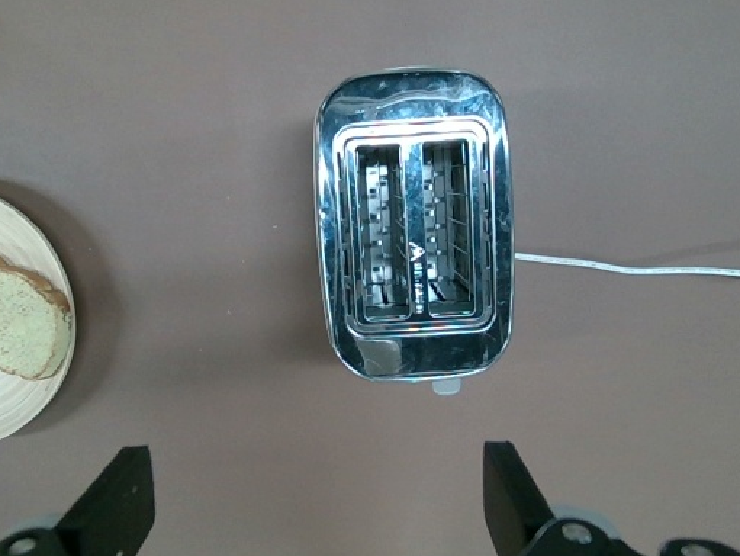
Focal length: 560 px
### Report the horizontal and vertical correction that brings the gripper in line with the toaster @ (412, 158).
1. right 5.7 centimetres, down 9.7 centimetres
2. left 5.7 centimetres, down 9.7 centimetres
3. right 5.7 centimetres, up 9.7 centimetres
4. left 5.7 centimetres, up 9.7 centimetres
3

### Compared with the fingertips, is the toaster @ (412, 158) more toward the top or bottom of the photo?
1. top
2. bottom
1

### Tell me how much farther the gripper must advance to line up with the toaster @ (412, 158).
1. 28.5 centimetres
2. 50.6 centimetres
1

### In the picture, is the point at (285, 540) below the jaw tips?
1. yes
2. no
1

